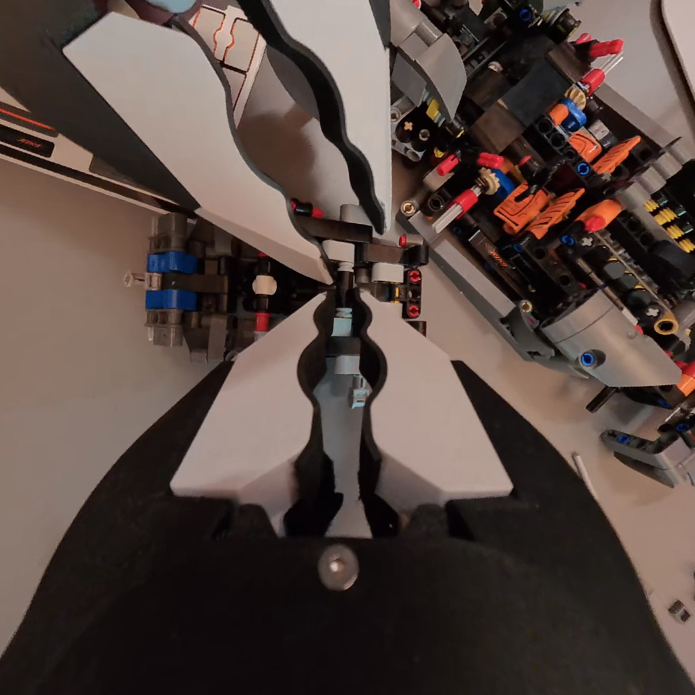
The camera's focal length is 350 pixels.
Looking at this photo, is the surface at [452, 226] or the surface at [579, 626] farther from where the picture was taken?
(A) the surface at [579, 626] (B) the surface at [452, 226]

B

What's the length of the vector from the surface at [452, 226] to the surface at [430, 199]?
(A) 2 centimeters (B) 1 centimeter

A

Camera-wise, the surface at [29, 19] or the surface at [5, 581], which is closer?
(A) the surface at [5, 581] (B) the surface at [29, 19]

B

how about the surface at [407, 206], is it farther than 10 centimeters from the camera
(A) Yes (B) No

A

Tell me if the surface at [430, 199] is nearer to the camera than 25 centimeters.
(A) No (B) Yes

B

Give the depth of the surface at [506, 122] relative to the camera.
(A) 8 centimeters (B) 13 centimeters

B

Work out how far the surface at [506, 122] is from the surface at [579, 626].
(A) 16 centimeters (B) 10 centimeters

A

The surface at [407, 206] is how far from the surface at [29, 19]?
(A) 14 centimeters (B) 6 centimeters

A

